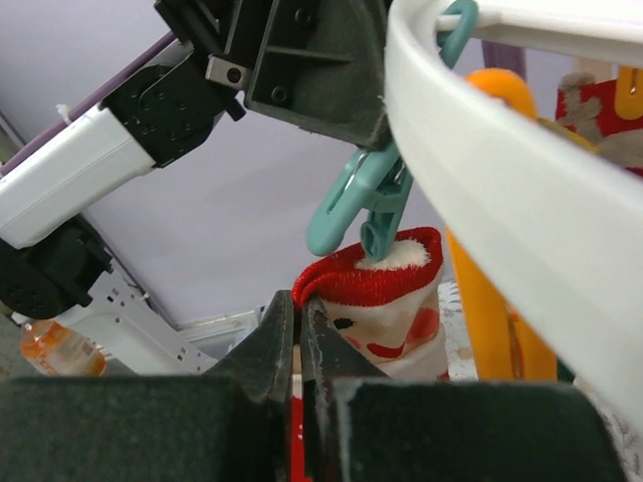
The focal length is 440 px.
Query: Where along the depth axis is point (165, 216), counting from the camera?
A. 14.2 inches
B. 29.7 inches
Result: B
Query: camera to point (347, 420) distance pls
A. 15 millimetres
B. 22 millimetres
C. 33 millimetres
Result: C
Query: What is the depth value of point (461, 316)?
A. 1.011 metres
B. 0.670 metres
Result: B
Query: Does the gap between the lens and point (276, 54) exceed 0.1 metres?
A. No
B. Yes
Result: B
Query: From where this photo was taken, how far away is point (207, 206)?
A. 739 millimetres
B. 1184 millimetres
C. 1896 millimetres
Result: A
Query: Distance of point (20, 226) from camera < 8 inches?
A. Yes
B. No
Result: B
